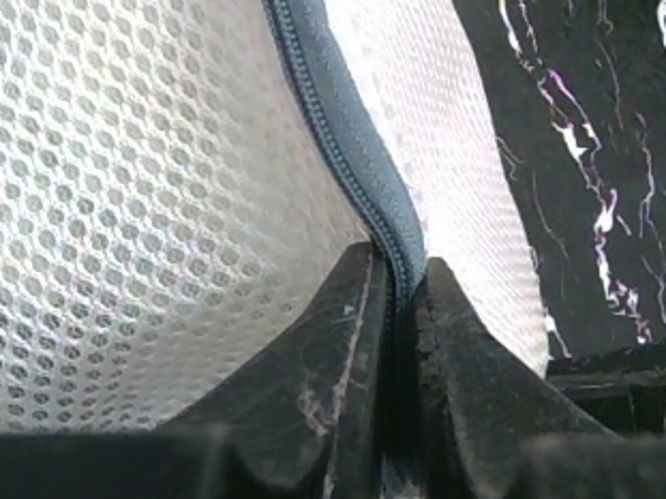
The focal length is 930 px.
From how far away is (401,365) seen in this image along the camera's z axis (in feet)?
0.429

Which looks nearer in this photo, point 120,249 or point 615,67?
point 120,249

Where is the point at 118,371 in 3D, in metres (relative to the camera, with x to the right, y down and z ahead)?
(-0.036, 0.020, 0.164)

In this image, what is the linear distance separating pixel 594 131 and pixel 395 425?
0.302 meters

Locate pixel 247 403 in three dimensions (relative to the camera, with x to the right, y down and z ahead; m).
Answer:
(-0.008, 0.014, 0.087)

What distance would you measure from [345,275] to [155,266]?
0.140 feet

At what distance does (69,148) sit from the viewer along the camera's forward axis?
0.502ft

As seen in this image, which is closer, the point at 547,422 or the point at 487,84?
the point at 547,422

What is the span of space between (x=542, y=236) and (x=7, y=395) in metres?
0.267

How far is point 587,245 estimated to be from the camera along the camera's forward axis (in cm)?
40.1

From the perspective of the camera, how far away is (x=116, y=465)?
3.6 centimetres

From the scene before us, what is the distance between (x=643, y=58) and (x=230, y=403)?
38.2 cm

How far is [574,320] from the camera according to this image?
0.397m

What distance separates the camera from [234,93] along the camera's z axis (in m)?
0.149

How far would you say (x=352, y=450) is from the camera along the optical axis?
3.46 inches

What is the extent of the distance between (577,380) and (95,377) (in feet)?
0.326

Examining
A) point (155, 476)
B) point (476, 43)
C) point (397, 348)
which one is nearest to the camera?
point (155, 476)

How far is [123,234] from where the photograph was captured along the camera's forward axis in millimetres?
156

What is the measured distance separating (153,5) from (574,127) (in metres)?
0.283

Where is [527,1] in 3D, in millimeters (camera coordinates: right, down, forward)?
(83, -106, 382)

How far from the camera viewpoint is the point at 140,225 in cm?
15.5

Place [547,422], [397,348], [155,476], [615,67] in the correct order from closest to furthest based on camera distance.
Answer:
[155,476]
[547,422]
[397,348]
[615,67]
